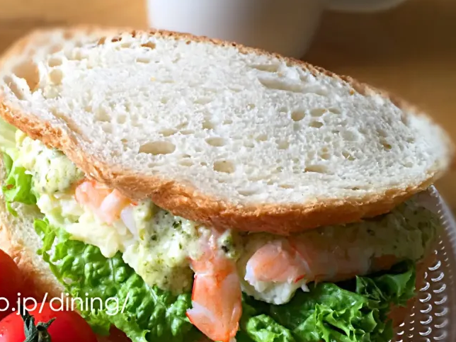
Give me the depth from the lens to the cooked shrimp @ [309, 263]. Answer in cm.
Around 29.1 cm.
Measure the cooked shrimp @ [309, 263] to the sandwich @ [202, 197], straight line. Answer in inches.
That's roughly 1.3 in.
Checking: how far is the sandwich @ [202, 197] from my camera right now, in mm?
289 mm from the camera.
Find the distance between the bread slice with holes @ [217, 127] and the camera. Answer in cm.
Around 31.0 cm.
